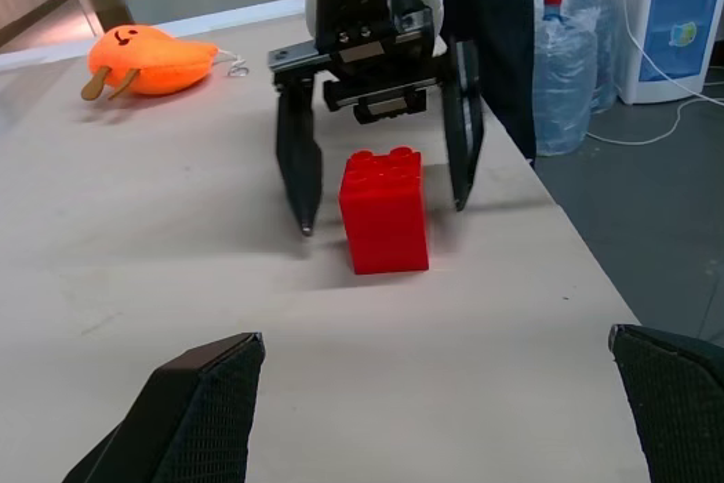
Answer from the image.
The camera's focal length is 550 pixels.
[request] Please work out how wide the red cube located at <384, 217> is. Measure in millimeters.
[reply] 33 mm.
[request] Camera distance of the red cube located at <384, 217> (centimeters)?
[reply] 21.4 cm.
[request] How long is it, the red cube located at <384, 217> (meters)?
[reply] 0.049 m.
